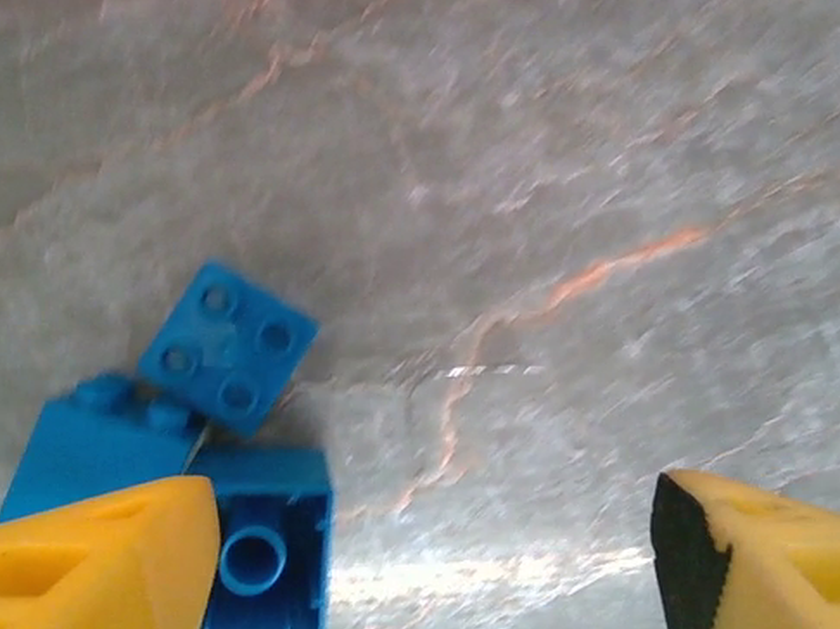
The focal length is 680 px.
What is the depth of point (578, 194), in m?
0.20
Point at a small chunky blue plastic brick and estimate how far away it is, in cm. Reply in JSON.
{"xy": [227, 351], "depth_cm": 15.9}
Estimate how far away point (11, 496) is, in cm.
14.0
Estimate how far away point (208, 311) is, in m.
0.16
